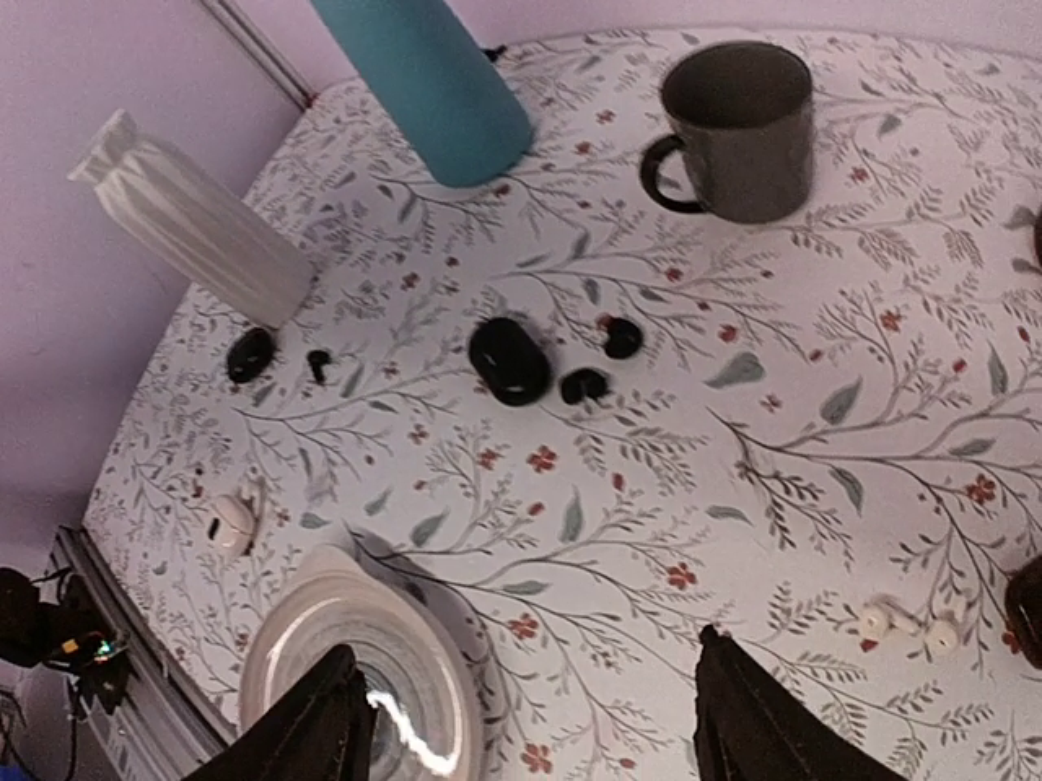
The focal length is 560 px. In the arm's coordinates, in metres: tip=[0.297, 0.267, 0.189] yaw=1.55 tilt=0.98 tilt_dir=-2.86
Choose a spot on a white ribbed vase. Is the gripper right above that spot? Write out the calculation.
White ribbed vase: pixel (150, 186)
Where the gripper would land: (685, 651)
Offset right in the picture ≈ -0.302 m
Offset up in the picture ≈ 0.296 m
Picture right, in the arm's axes = (cos(yaw), sin(yaw)) = (cos(1.55), sin(1.55)) = (0.021, 1.000)
Picture up, in the arm's axes = (-sin(yaw), cos(yaw)) = (-1.000, 0.021)
Move = offset right × picture right + offset up × picture up = -0.302 × (0.021, 1.000) + 0.296 × (-1.000, 0.021) = (-0.302, -0.296) m
Target = tip + move = (0.297, 0.267) + (-0.302, -0.296) = (-0.005, -0.029) m
Length of the move = √((-0.302)² + (-0.296)²) = 0.423 m
Lined up (within 0.02 m)? 0.423 ≥ 0.02, so no
